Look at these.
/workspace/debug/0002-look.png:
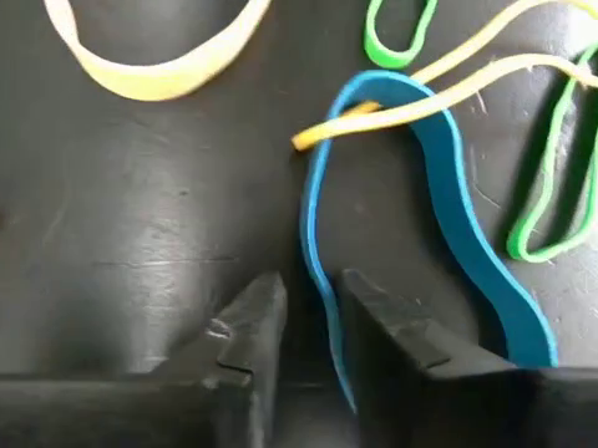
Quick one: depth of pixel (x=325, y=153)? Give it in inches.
It's roughly 4.4 in from the lens.

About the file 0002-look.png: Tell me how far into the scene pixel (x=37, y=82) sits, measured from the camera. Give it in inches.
The depth is 4.3 in.

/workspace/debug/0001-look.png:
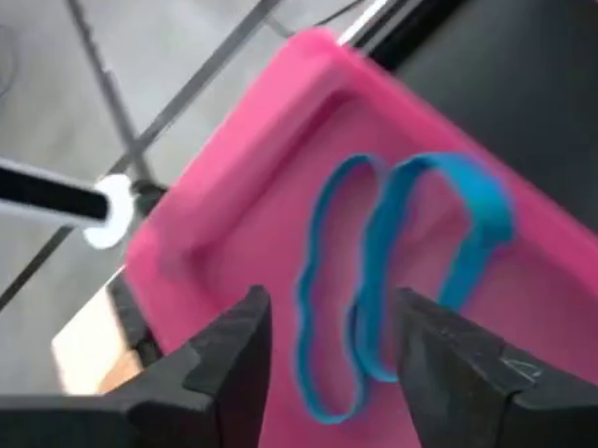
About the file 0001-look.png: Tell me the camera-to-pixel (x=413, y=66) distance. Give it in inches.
I'd estimate 10.7 in.

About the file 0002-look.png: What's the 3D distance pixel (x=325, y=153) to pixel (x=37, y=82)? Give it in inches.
I'd say 3.3 in.

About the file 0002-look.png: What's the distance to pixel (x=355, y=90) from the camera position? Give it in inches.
It's roughly 4.3 in from the lens.

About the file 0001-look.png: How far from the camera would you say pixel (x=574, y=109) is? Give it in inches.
Around 8.8 in.

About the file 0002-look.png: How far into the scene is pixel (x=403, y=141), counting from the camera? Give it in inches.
4.8 in from the camera.

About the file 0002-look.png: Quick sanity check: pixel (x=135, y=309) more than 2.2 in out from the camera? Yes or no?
Yes.

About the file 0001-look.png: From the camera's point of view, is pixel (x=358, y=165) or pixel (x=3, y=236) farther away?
It would be pixel (x=3, y=236).

